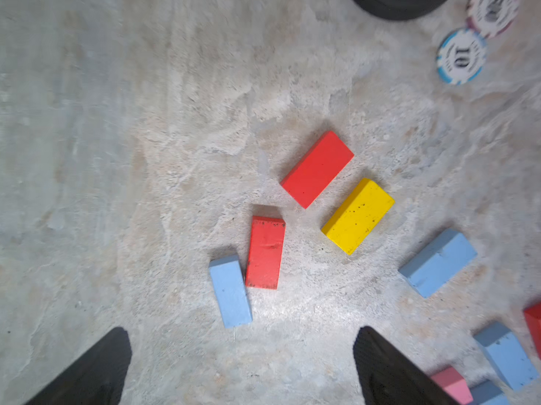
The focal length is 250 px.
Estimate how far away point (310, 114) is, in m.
0.208
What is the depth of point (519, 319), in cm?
24.2
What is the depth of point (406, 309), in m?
0.241
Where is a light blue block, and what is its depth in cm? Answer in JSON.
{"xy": [231, 292], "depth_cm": 22.3}
